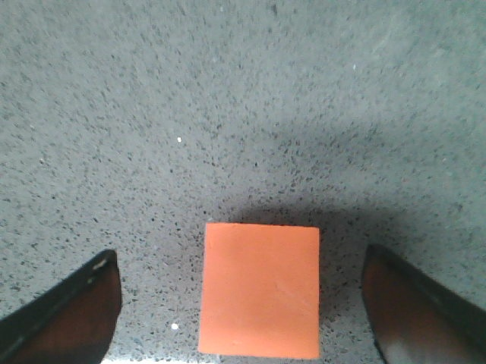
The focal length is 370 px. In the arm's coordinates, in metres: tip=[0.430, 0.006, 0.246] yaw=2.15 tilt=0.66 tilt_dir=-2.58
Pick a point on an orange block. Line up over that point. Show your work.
Orange block: pixel (260, 307)
Where the gripper would land: (247, 280)
Error right in the picture ≈ 0.006 m
Error up in the picture ≈ -0.012 m
Picture right, in the arm's axes = (cos(yaw), sin(yaw)) = (cos(2.15), sin(2.15)) = (-0.547, 0.837)
Picture up, in the arm's axes = (-sin(yaw), cos(yaw)) = (-0.837, -0.547)
Move = error right × picture right + error up × picture up = 0.006 × (-0.547, 0.837) + (-0.012) × (-0.837, -0.547) = (0.007, 0.012) m
New position = tip + move = (0.430, 0.006) + (0.007, 0.012) = (0.437, 0.018) m
Length of the move = √(0.007² + 0.012²) = 0.014 m
Lined up already (within 0.02 m)? 0.014 < 0.02, so yes
